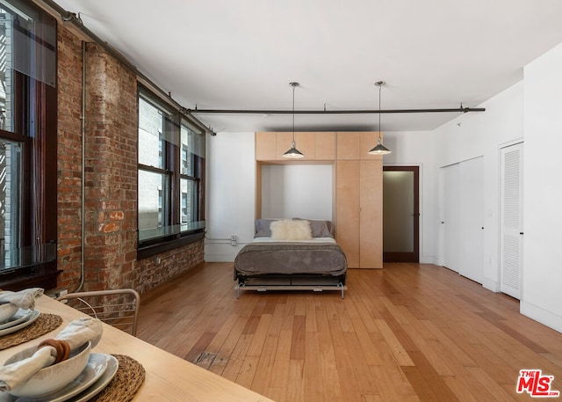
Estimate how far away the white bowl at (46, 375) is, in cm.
64.7
